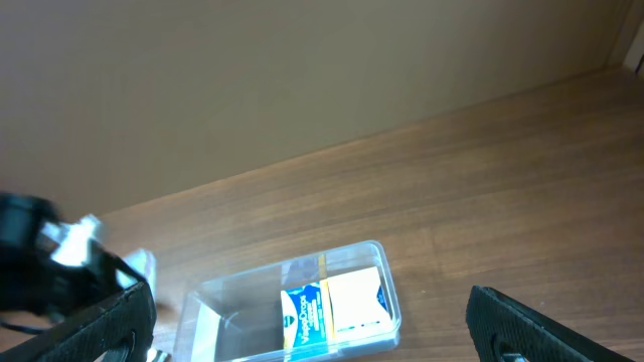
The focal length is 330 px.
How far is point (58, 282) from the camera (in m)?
0.380
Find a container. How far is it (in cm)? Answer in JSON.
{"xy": [231, 325], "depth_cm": 55.9}
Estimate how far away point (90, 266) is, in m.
0.411
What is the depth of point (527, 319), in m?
0.071
